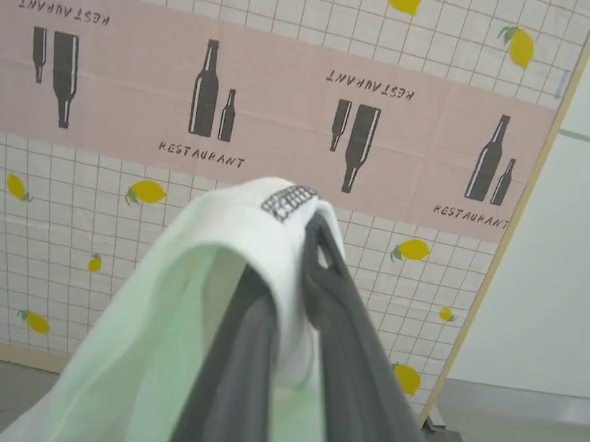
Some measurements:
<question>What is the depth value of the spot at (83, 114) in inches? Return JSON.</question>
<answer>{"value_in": 26.3}</answer>
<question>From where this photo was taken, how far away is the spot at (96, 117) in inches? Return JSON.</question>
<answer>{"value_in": 26.5}</answer>
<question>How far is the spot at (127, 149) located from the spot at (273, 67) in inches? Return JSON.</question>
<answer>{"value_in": 13.4}</answer>
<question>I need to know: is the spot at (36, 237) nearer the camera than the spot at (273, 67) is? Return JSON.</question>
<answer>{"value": false}</answer>
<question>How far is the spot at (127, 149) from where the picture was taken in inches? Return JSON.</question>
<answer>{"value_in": 27.5}</answer>
